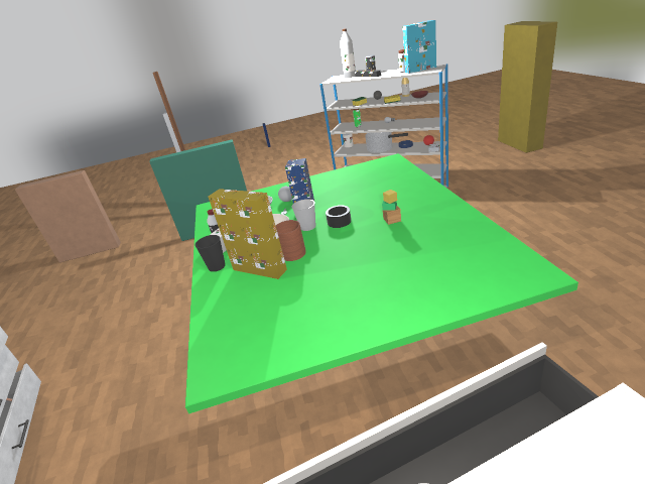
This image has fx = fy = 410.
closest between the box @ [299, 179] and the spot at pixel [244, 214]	the spot at pixel [244, 214]
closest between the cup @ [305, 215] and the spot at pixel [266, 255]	the spot at pixel [266, 255]
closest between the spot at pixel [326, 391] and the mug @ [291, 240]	the mug @ [291, 240]
